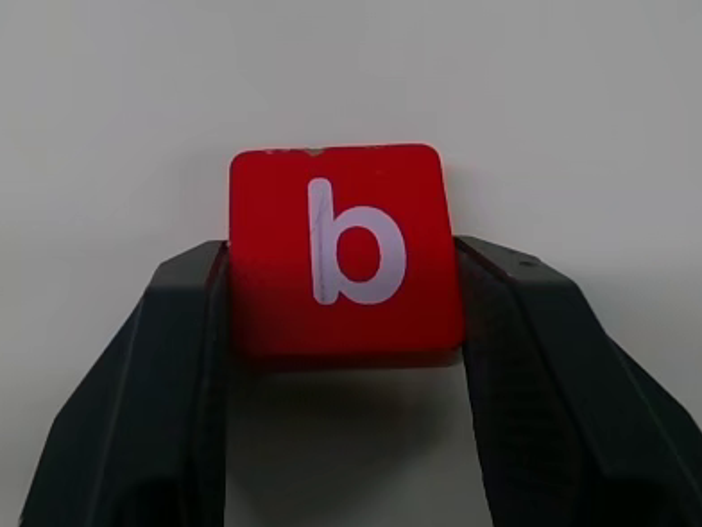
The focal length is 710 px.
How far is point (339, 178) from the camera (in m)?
0.098
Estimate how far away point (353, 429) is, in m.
0.103
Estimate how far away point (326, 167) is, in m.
0.098
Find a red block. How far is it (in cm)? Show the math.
Location: (341, 246)
Opposite edges: (229, 260), (453, 254)
Apparent size = √((453 − 229)² + (260 − 254)²) = 224 px
Actual size ≈ 3.0 cm
Depth = focal length × actual size / apparent size = 710 × 3.0 / 224 = 9.5 cm
